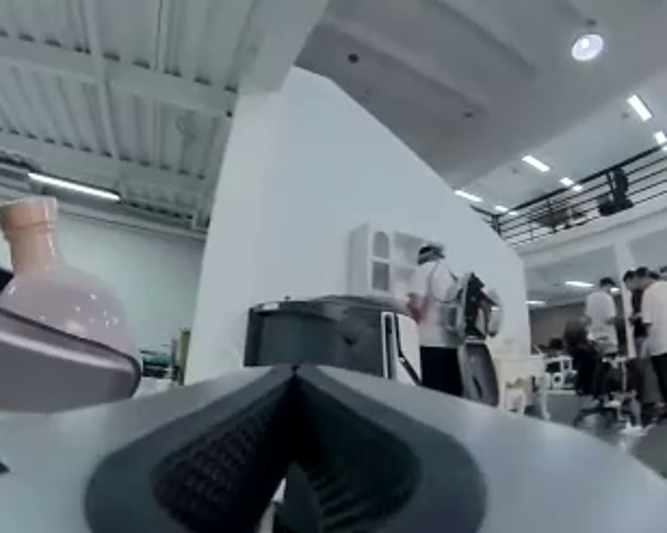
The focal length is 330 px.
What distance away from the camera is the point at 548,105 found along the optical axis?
5307 mm

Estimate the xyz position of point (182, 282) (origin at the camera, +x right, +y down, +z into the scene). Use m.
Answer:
(-2.199, 0.290, 4.537)

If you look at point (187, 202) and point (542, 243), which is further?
point (542, 243)

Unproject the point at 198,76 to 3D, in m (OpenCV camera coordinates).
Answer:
(-0.976, -1.360, 1.980)

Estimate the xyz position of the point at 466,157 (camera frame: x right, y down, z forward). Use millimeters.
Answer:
(3049, -2370, 6888)

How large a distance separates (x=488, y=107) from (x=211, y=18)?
6.753 metres

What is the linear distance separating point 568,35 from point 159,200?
7.529 meters

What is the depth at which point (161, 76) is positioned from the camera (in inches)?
74.52

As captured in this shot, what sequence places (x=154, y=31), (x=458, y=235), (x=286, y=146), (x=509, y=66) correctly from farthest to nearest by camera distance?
1. (x=509, y=66)
2. (x=458, y=235)
3. (x=286, y=146)
4. (x=154, y=31)

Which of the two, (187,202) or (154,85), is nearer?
(154,85)

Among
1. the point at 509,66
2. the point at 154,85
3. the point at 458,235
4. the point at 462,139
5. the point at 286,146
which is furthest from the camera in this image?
the point at 462,139

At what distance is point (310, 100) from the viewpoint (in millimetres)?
3037

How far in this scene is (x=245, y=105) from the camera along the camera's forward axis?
5.724 feet

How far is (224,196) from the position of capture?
162.1cm

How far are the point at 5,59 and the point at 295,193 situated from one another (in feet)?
8.447

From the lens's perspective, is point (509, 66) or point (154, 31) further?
point (509, 66)

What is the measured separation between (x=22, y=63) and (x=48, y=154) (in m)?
1.645

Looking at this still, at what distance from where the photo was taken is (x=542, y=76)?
17.307 feet

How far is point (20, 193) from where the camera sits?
3.299 m

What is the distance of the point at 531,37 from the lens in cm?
459.9

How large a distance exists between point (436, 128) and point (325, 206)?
5644 millimetres

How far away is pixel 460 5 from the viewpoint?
13.675 feet

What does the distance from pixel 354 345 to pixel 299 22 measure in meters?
1.525
